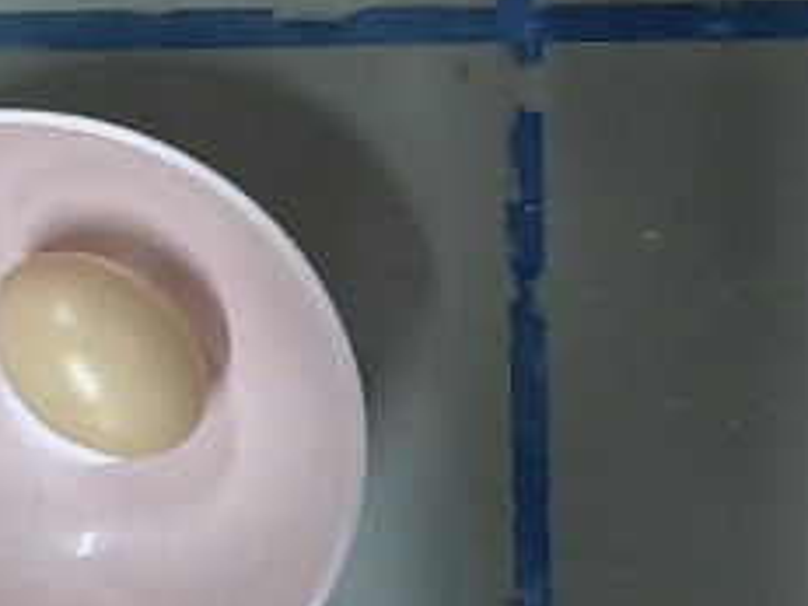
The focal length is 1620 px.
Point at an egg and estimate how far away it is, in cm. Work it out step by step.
Position in the image: (99, 355)
Opposite edges: (15, 269), (183, 438)
Size in the image = √((183 − 15)² + (438 − 269)²) = 238 px
Physical size ≈ 5.7 cm
Distance = focal length × physical size / size in the image = 1620 × 5.7 / 238 = 38.8 cm
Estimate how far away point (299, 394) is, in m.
0.394
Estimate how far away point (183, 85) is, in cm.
41.7
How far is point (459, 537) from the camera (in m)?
0.438
